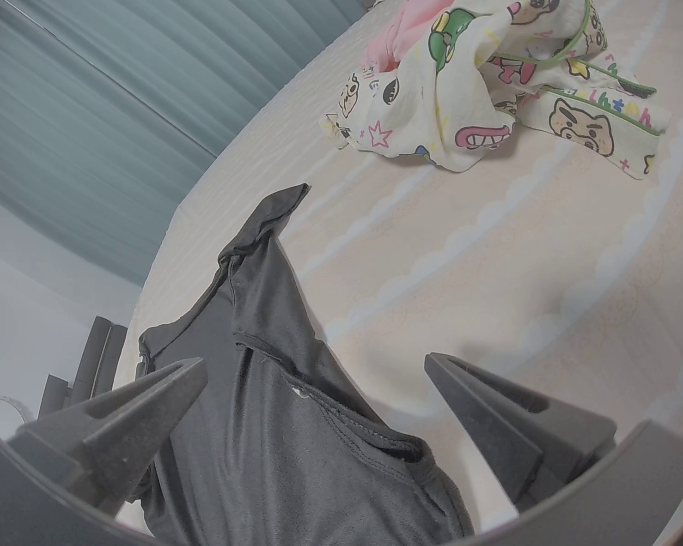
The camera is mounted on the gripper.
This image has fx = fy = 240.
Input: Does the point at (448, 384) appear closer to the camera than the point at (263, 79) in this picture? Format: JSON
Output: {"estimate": true}
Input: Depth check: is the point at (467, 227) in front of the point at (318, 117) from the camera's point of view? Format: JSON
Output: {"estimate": true}
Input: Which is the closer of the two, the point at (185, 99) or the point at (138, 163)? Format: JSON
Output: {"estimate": "point at (185, 99)"}
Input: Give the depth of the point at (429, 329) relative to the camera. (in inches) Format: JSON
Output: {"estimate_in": 5.8}
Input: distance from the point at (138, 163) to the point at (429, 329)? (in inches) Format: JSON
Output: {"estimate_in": 74.1}
